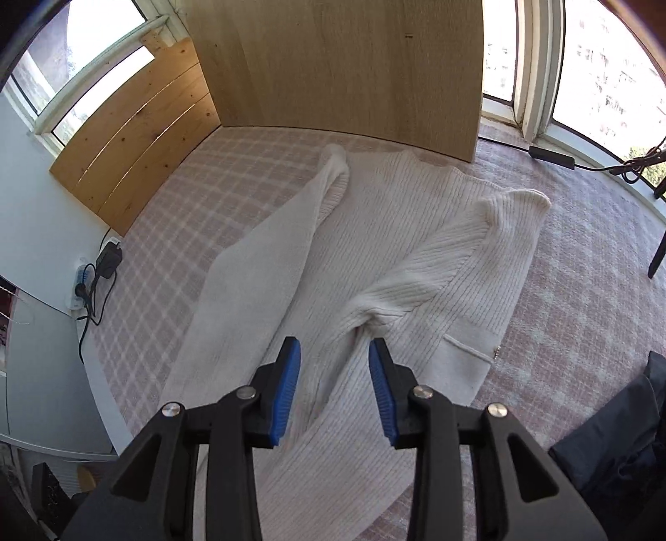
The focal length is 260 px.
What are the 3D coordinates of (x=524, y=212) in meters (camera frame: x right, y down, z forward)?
(0.183, -0.062, 0.188)

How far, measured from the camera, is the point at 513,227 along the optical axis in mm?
190

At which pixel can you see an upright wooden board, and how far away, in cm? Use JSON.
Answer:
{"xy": [341, 67], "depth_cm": 24.5}

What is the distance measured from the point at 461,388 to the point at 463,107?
0.275 m

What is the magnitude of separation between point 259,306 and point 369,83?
0.949 ft

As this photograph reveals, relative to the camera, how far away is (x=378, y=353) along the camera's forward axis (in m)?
0.103

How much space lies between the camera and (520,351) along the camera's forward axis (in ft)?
0.541

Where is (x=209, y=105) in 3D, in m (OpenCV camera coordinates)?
(-0.293, -0.408, 0.458)

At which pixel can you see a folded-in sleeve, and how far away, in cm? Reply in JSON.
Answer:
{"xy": [421, 275], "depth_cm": 20.8}

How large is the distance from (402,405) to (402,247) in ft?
0.581

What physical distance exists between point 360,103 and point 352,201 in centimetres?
14.8

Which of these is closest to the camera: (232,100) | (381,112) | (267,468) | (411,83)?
(267,468)

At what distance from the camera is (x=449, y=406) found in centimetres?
6.7

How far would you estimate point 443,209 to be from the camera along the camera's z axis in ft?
0.781

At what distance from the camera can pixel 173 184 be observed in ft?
1.430

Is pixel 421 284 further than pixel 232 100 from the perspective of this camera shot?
No

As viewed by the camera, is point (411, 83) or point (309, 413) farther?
point (411, 83)

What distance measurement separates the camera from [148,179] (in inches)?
17.03

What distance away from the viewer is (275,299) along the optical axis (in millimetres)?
228
